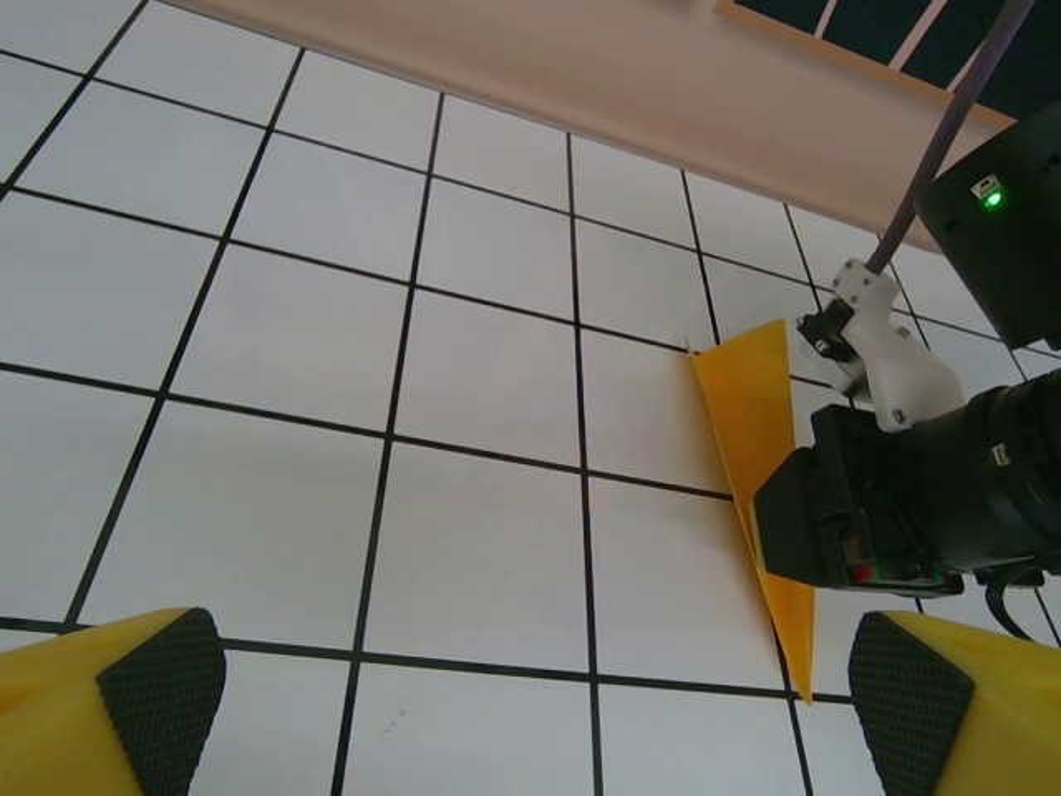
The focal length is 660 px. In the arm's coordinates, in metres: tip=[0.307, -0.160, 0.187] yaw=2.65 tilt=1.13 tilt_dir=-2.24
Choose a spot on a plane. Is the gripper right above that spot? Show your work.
Plane: at (750, 423)
Spot straight below the gripper: (355, 783)
Offset right in the image: about 0.190 m
Offset up in the image: about 0.182 m
Image right, in the arm's axes = (cos(yaw), sin(yaw)) = (cos(2.65), sin(2.65)) = (-0.882, 0.472)
Image up, in the arm's axes = (-sin(yaw), cos(yaw)) = (-0.472, -0.882)
Move = offset right * image right + offset up * image up = 0.190 * (-0.882, 0.472) + 0.182 * (-0.472, -0.882) = (-0.253, -0.071) m
Target = tip + move = (0.307, -0.160) + (-0.253, -0.071) = (0.054, -0.231) m
Distance to move = sqrt((-0.253)^2 + (-0.071)^2) = 0.263 m
Lined up (within 0.02 m)? 0.263 >= 0.02, so no
